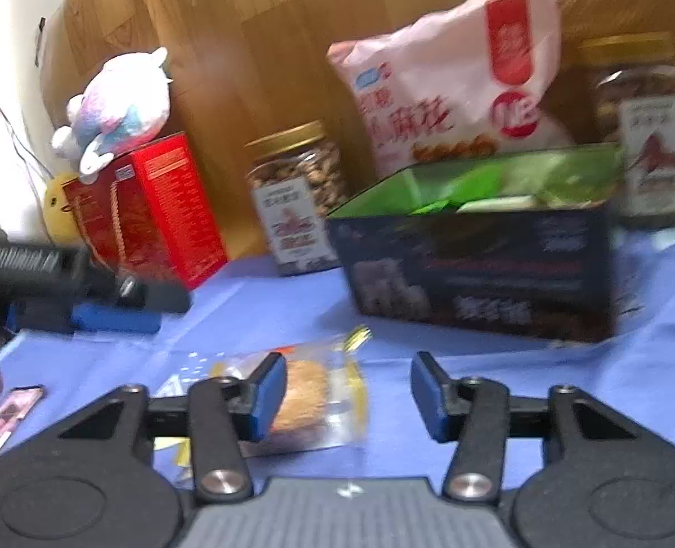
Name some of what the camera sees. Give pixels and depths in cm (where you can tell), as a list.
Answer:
- plush toy (122, 109): 43.7 cm
- pink-and-white snack bag (460, 81): 33.5 cm
- clear-wrapped round biscuit (308, 396)
- dark open box (477, 267): 23.8 cm
- red carton (156, 216): 48.2 cm
- wooden panel (268, 14): 43.1 cm

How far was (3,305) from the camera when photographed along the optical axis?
0.151 m

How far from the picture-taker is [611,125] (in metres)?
0.276

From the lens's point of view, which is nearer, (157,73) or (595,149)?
(595,149)

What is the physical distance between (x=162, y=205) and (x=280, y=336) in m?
0.267

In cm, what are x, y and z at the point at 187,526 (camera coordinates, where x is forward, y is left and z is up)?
(4.7, 2.1, -3.5)

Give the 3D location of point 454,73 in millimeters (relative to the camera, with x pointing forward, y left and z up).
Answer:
(337, -104, 180)

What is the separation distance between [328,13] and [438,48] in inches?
6.08

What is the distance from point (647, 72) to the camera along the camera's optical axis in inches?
9.26

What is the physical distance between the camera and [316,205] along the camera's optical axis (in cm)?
43.1

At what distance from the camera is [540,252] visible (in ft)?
0.673

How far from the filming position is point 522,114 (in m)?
0.311

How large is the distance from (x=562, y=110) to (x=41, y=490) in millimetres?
421

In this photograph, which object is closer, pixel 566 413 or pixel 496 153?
pixel 566 413

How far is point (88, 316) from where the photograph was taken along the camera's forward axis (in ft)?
0.562

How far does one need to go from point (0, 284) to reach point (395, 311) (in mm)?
252

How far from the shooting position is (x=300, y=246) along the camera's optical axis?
0.453 metres
